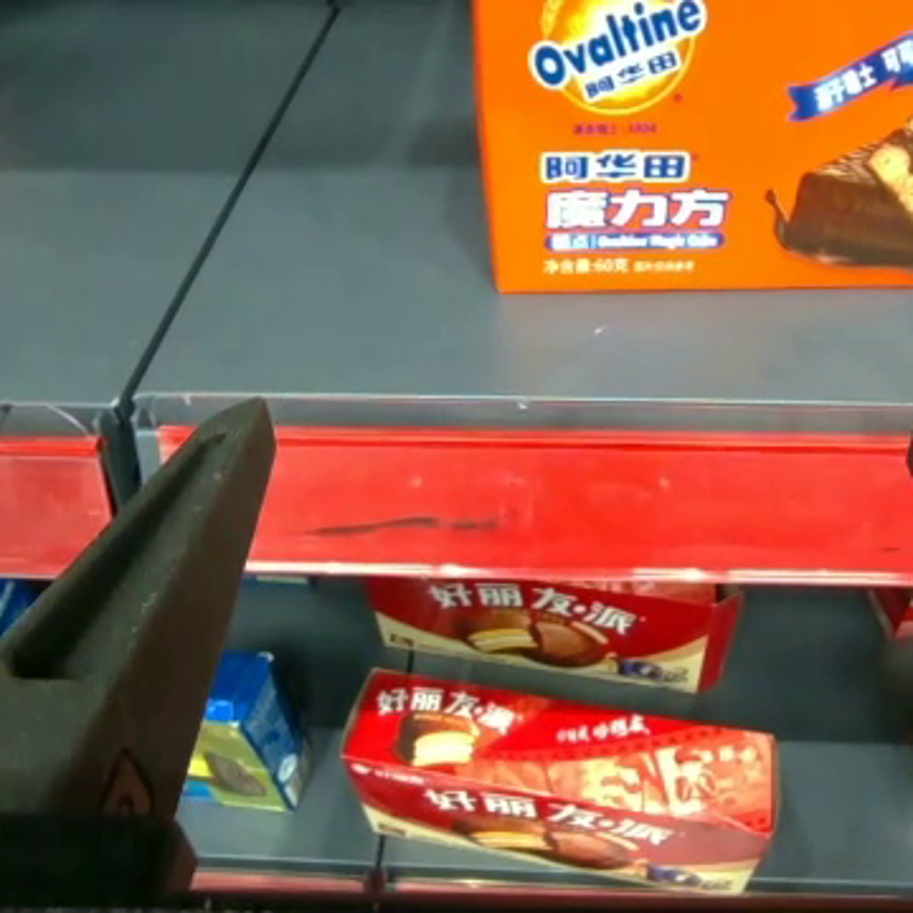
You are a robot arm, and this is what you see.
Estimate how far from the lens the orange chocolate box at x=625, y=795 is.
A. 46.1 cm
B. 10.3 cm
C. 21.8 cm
A. 46.1 cm
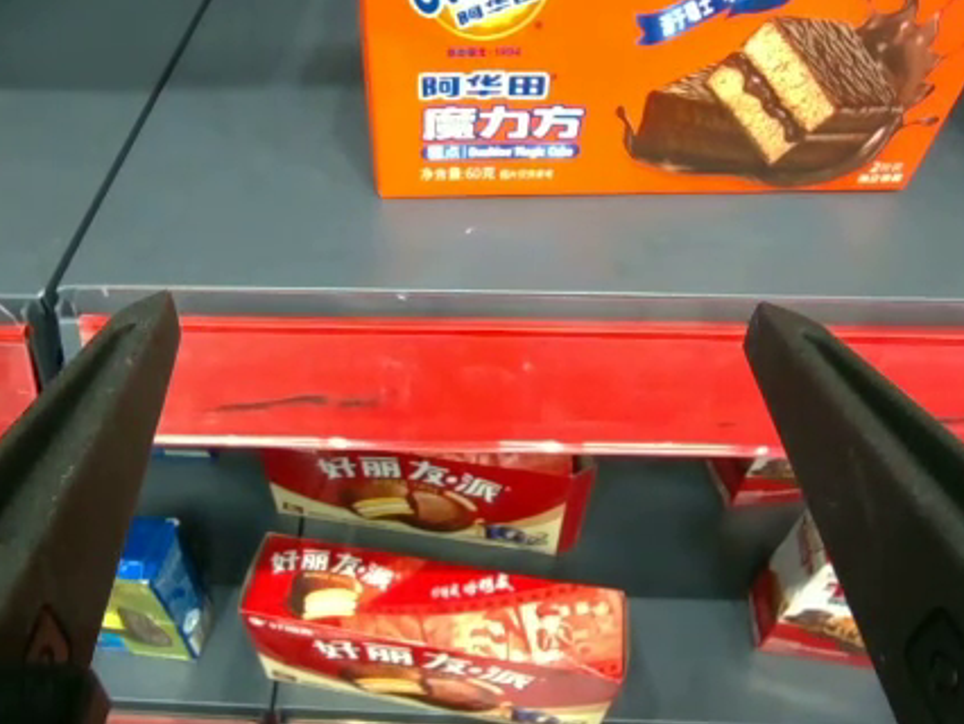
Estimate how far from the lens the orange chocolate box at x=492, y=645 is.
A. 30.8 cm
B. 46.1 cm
B. 46.1 cm
